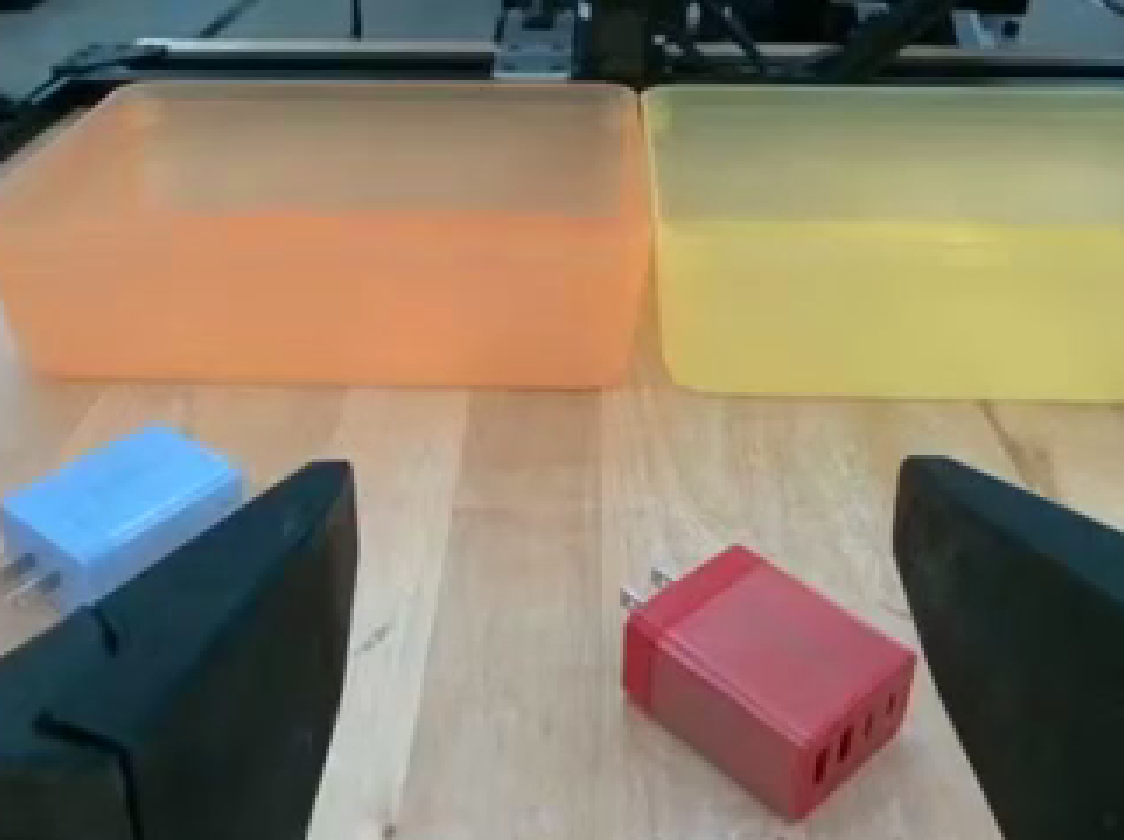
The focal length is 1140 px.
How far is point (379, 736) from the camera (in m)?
0.287
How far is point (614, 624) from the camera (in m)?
0.320
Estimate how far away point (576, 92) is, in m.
0.562
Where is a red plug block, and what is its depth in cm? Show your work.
Position in the image: (768, 673)
Opposite edges: (663, 593), (869, 751)
Size in the image = √((869 - 663)² + (751 - 593)²) = 260 px
Real size ≈ 5.9 cm
Depth = focal length × real size / size in the image = 1140 × 5.9 / 260 = 25.9 cm
